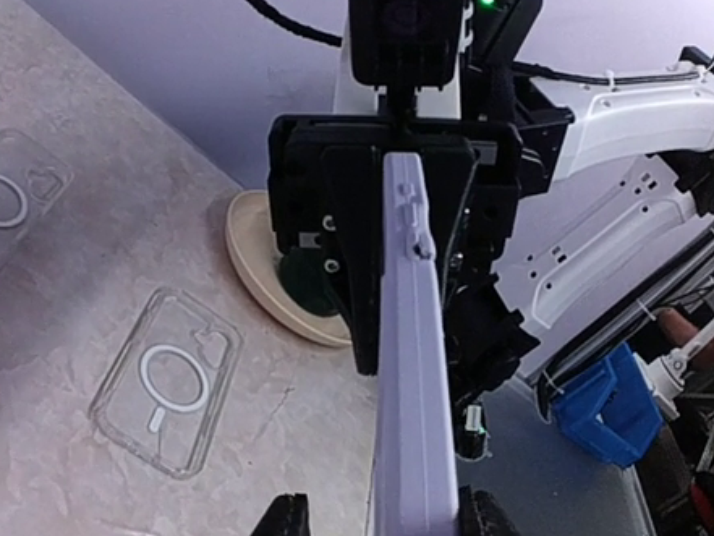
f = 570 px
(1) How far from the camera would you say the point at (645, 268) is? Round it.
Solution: About 0.73m.
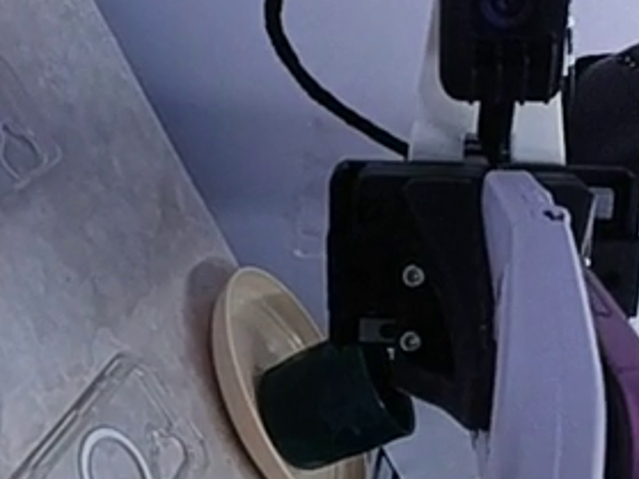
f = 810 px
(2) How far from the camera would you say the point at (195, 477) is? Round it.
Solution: About 0.45m.
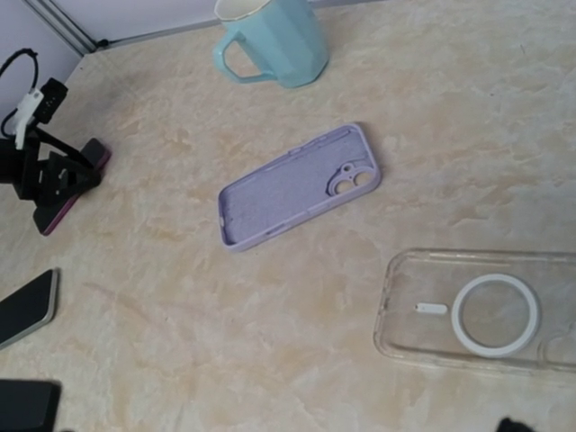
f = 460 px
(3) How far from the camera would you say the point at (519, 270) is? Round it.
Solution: About 0.28m.
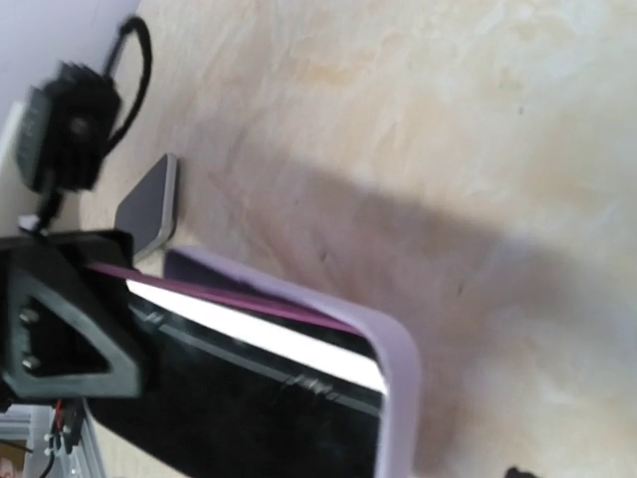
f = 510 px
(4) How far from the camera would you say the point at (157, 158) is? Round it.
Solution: About 0.43m.
